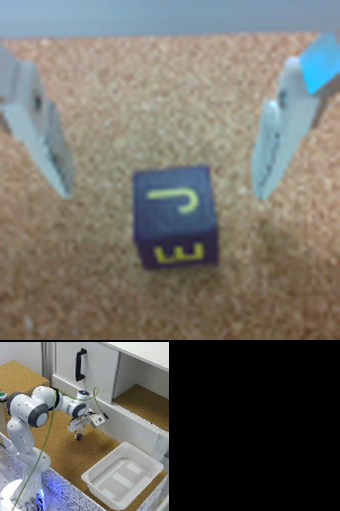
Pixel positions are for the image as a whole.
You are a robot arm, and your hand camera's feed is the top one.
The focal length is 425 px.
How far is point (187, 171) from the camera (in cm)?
19.6
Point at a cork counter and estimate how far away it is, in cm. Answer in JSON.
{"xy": [171, 71], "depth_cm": 28.3}
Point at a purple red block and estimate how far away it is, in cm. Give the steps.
Pixel: (176, 220)
Edge pixels: (170, 171), (179, 265)
Apparent size = sqrt((179 - 170)**2 + (265 - 171)**2) = 94 px
Physical size ~ 4.3 cm
Distance = focal length * physical size / apparent size = 425 * 4.3 / 94 = 19.4 cm
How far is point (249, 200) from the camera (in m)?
0.225
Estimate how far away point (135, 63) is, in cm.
29.0
